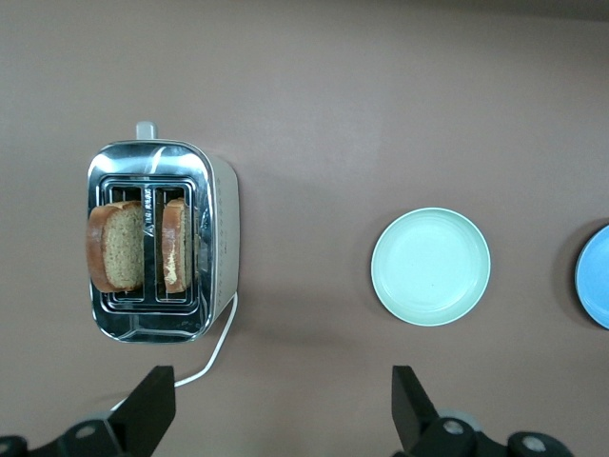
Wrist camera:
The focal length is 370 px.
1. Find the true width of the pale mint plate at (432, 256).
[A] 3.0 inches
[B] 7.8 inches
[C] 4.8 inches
[B] 7.8 inches
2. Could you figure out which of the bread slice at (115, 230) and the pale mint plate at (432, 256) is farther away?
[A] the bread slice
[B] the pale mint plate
[B] the pale mint plate
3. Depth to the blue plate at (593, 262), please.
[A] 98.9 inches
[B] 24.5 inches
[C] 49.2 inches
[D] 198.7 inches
[B] 24.5 inches
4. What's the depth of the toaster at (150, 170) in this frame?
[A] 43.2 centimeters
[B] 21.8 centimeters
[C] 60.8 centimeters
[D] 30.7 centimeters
[A] 43.2 centimeters
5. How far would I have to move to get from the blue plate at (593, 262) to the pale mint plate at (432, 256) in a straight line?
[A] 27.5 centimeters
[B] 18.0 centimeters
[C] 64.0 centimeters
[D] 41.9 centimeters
[A] 27.5 centimeters
